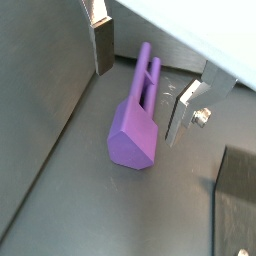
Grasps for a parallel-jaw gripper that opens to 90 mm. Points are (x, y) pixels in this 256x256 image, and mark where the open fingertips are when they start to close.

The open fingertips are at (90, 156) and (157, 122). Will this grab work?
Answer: No

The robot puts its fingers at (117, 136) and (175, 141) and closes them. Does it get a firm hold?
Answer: No

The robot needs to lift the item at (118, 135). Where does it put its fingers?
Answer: [[117, 173], [141, 104]]

